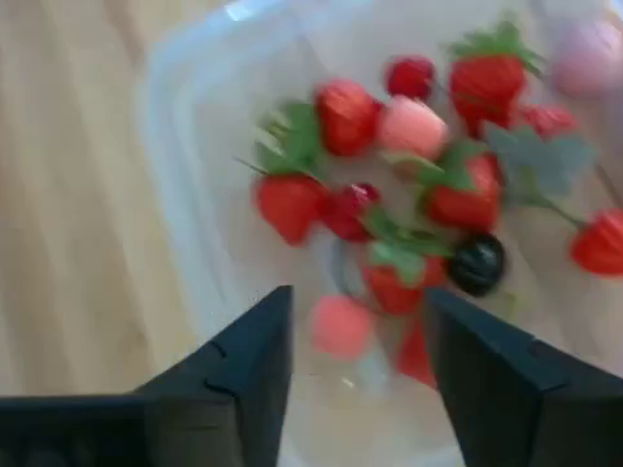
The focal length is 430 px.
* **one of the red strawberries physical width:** 0.025 m
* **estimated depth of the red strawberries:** 0.171 m
